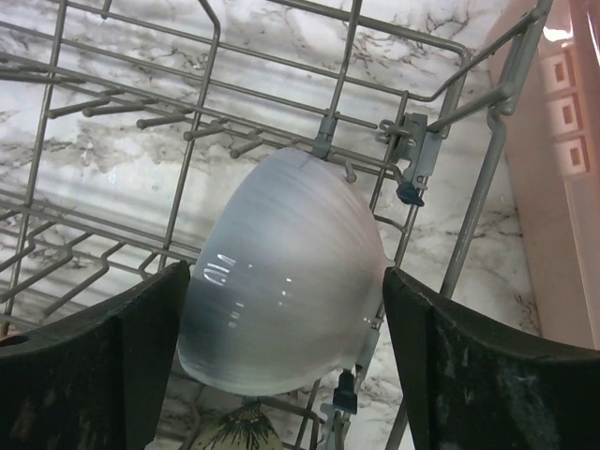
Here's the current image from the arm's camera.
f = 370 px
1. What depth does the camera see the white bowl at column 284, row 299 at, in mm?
138 mm.
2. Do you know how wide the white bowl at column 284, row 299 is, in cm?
7.7 cm.
